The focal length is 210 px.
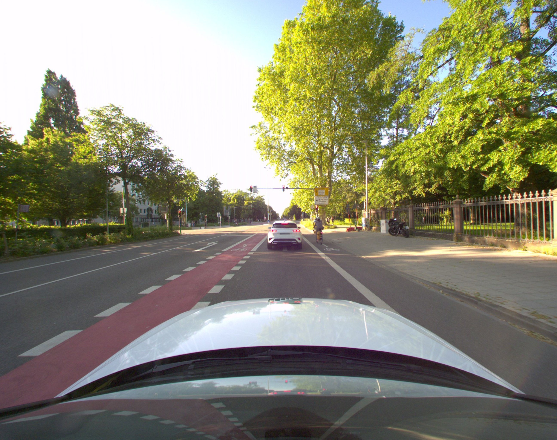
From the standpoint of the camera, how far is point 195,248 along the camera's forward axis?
11568 millimetres

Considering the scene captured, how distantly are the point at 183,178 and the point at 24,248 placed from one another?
14390 millimetres

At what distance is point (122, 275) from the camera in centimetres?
595

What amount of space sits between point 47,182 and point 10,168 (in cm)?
924

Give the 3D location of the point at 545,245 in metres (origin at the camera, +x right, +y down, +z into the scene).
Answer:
(8.43, 0.86, 6.68)

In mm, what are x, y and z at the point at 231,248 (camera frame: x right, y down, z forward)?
(-2806, 1594, 11417)

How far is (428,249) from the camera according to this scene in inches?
343

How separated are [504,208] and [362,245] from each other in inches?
222

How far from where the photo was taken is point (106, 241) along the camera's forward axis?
15.4 meters

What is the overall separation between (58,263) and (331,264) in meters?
11.0

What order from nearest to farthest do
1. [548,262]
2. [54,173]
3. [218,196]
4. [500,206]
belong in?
[548,262], [500,206], [54,173], [218,196]

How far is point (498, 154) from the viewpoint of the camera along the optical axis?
321 inches

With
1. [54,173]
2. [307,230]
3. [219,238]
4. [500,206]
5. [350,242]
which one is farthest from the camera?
[307,230]

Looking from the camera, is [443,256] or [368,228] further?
[368,228]

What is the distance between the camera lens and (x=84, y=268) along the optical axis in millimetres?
7200

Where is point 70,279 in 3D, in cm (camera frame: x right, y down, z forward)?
(-580, 164, 570)

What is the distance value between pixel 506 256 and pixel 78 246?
2130 centimetres

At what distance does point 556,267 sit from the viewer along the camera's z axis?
17.0ft

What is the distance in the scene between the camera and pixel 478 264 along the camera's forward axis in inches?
238

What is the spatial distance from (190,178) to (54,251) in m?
16.9

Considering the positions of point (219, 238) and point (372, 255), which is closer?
point (372, 255)

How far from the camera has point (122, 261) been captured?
8.19 meters

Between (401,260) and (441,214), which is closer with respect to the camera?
(401,260)
